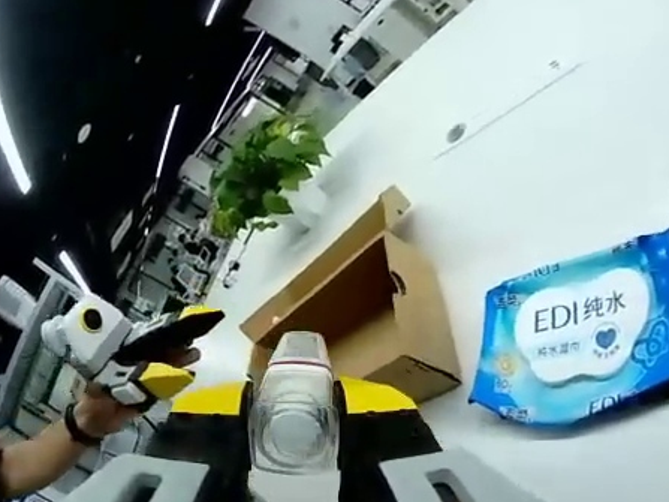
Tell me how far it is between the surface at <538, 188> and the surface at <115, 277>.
It comes to 649.5 cm.
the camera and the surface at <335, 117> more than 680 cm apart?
no
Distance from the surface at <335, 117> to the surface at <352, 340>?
My estimate is 461.0 cm.
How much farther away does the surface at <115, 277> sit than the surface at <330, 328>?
Just about 455.8 cm.
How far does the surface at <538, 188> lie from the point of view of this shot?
29.0 cm or so.
